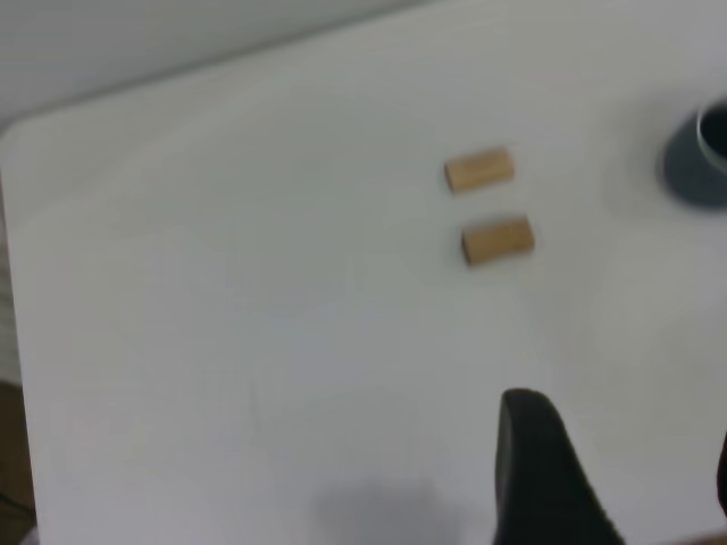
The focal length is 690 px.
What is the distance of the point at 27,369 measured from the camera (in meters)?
0.690

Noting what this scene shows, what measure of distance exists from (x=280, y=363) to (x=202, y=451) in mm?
105

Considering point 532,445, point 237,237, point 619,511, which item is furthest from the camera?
point 237,237

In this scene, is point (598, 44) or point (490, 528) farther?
point (598, 44)

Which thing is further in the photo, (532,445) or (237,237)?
(237,237)

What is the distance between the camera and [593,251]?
0.658 metres

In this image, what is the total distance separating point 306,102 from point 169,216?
186 millimetres

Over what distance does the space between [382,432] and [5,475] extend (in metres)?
1.279

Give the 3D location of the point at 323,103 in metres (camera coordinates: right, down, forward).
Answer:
(-0.051, -0.188, 0.739)

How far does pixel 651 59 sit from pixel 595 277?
0.240 meters

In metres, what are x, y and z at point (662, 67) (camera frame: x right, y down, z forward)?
(0.292, -0.214, 0.704)

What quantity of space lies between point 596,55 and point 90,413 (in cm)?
61.5

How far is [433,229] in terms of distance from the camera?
0.683 m

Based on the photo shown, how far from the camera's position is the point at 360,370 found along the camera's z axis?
0.650m

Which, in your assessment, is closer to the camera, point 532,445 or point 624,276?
point 532,445

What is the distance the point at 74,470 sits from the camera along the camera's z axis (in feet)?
2.147

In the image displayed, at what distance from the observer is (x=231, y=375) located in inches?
26.12

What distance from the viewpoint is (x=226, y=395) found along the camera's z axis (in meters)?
0.658

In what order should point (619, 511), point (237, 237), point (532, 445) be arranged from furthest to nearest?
point (237, 237) > point (619, 511) > point (532, 445)

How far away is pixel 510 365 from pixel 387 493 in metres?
0.159

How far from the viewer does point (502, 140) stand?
70.2cm

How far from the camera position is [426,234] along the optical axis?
2.239 ft

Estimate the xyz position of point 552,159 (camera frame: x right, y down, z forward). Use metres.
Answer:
(0.179, -0.120, 0.690)
